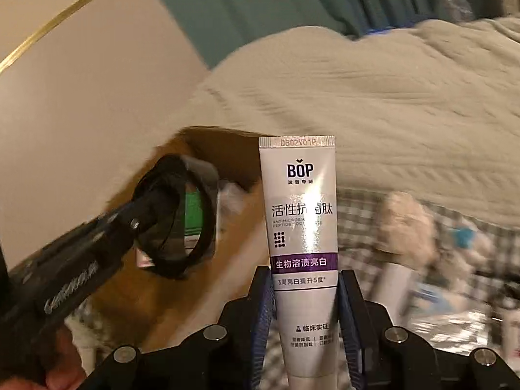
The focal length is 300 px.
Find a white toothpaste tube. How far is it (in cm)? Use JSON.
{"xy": [298, 165], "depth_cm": 10.8}
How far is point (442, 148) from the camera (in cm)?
34.8
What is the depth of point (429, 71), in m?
0.483
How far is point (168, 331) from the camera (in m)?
0.215
